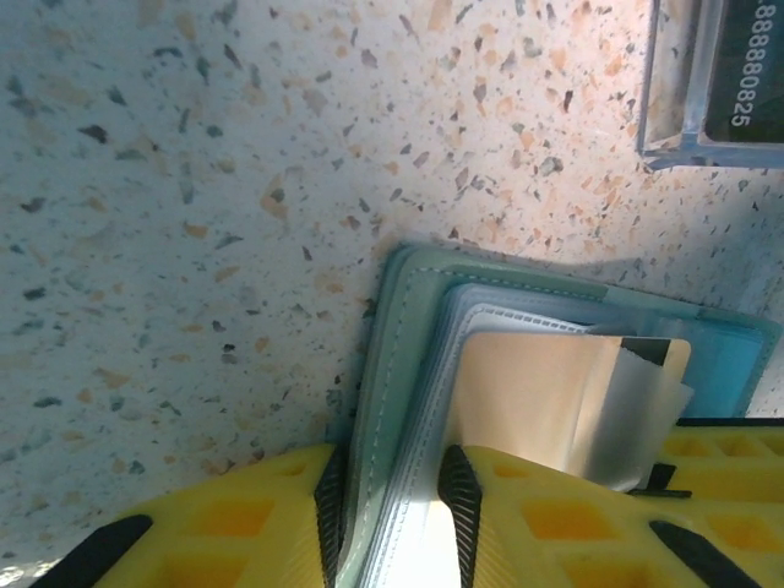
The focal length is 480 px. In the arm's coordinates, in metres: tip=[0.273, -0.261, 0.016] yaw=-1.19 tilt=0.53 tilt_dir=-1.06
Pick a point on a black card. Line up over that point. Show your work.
Black card: pixel (747, 86)
Spot straight below the gripper: (398, 468)
Gap right in the image ≈ 0.070 m
Gap up in the image ≈ 0.068 m
Image right, in the arm's axes = (cos(yaw), sin(yaw)) = (cos(-1.19), sin(-1.19)) = (0.372, -0.928)
Image up, in the arm's axes = (-sin(yaw), cos(yaw)) = (0.928, 0.372)
Move = gap right * image right + gap up * image up = 0.070 * (0.372, -0.928) + 0.068 * (0.928, 0.372) = (0.089, -0.040) m
New position = tip + move = (0.273, -0.261) + (0.089, -0.040) = (0.362, -0.301) m
Distance to move = sqrt(0.089^2 + (-0.040)^2) = 0.098 m
Lined up to begin with (within 0.02 m)? 0.098 >= 0.02, so no
